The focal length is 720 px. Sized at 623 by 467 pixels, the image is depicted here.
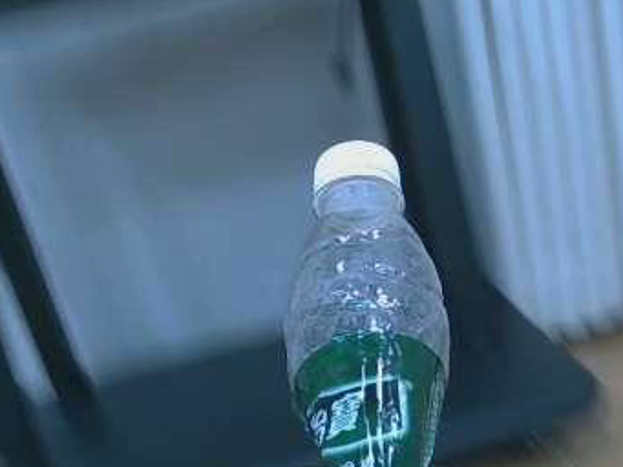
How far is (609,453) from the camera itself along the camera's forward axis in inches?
25.09

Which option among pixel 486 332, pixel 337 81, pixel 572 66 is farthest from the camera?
pixel 337 81

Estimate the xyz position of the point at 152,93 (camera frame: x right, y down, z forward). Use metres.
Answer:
(-0.190, -0.165, 0.891)

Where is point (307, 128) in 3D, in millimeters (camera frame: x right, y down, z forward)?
(-4, -129, 918)

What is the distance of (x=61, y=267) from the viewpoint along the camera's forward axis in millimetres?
926

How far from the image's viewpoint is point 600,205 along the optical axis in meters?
0.84

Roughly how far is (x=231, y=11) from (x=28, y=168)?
1.017ft

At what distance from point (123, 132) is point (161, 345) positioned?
0.28 meters

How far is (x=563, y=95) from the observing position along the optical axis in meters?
0.81

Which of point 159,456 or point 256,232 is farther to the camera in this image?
point 256,232

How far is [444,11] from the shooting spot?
2.706 ft

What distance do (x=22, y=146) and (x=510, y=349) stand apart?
0.62 meters

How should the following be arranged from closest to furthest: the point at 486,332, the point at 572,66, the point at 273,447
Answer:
the point at 273,447 < the point at 486,332 < the point at 572,66

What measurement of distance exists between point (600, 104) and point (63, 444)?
0.70 meters

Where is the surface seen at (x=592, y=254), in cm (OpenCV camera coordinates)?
(33.6, 2.6, 84.4)

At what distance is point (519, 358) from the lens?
668 millimetres

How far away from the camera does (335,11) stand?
2.902ft

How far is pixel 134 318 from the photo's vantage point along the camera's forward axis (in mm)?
946

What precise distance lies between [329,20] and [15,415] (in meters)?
0.56

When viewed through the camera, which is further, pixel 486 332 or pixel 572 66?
pixel 572 66

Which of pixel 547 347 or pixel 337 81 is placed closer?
pixel 547 347

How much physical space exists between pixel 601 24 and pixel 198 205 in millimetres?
516

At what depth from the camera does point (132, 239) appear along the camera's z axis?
92.6 centimetres
